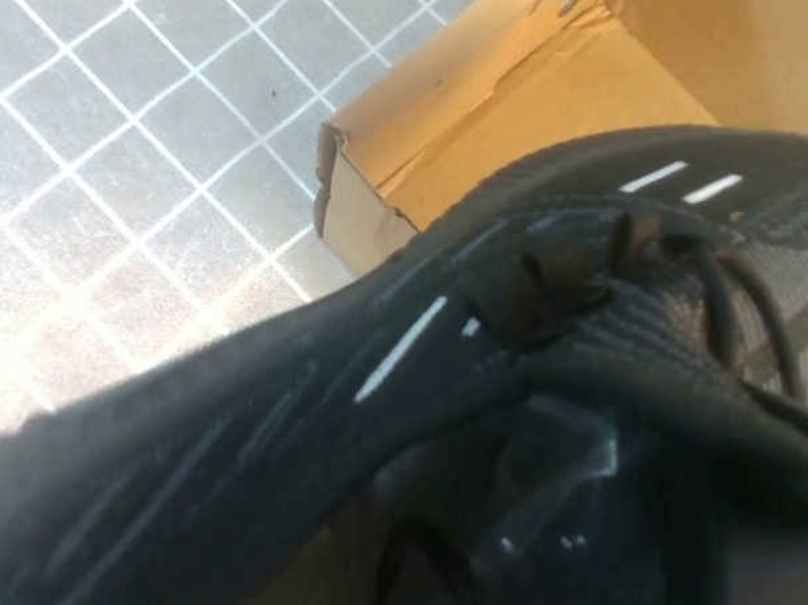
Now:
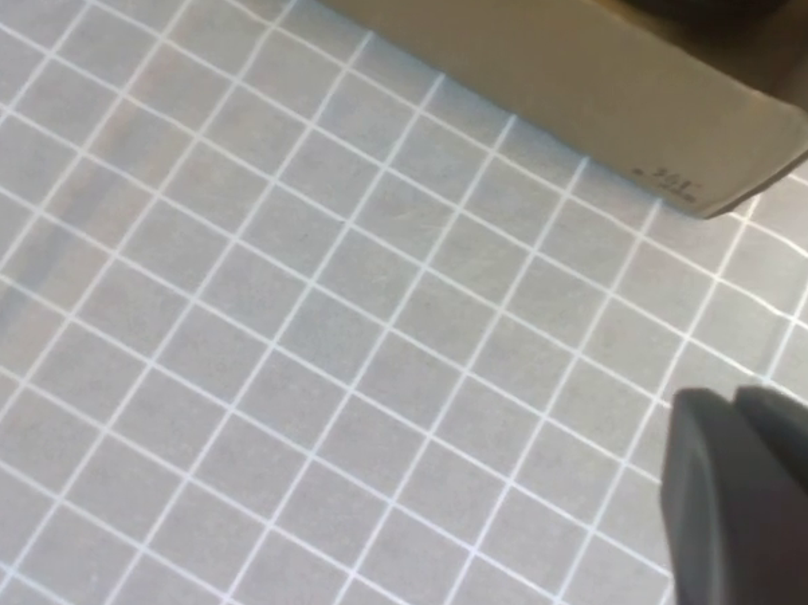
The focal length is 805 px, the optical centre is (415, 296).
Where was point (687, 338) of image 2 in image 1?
out of view
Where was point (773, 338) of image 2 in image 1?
out of view
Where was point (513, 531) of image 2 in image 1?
out of view
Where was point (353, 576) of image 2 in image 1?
out of view
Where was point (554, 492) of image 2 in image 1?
out of view
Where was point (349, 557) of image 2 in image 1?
out of view
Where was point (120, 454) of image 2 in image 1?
out of view
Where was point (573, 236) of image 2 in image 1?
out of view
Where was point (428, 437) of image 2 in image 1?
out of view
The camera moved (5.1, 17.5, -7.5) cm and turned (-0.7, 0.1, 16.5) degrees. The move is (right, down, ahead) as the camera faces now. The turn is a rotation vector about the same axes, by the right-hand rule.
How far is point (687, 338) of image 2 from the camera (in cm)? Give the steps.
Same point in image 1: out of view, so can't triangulate
Estimated depth ≈ 44.4 cm
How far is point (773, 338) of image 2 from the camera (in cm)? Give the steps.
Same point in image 1: out of view, so can't triangulate
Estimated depth ≈ 44.8 cm
